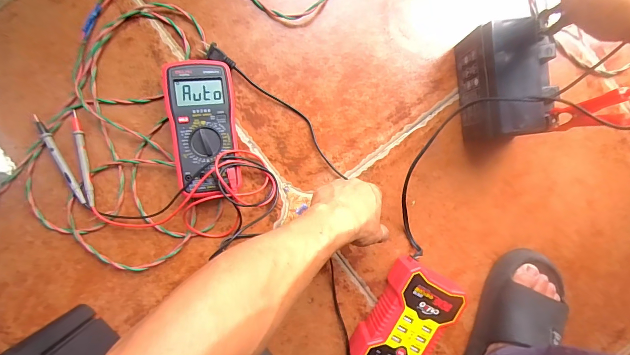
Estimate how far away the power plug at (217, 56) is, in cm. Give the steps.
Edge pixels: (203, 41), (230, 68)
Real span: about 5.7 cm
Span in the image = sqrt((230 - 203)^2 + (68 - 41)^2) = 38 px
Focal length: about 330 px
Depth = focal length * real span / span in the image = 330 * 5.7 / 38 = 49.5 cm
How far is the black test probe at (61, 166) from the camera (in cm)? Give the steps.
Edge pixels: (34, 115), (85, 207)
Real span: about 15.0 cm
Span in the image = sqrt((85 - 34)^2 + (207 - 115)^2) = 105 px
Depth = focal length * real span / span in the image = 330 * 15.0 / 105 = 47.1 cm
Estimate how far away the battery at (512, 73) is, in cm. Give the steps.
Edge pixels: (505, 19), (505, 137)
Real span: about 16.5 cm
Span in the image = 137 - 19 = 118 px
Depth = focal length * real span / span in the image = 330 * 16.5 / 118 = 46.1 cm
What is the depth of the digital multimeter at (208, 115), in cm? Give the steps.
Edge pixels: (194, 60), (208, 194)
Real span: about 19.1 cm
Span in the image = sqrt((208 - 194)^2 + (194 - 60)^2) = 135 px
Depth = focal length * real span / span in the image = 330 * 19.1 / 135 = 46.7 cm
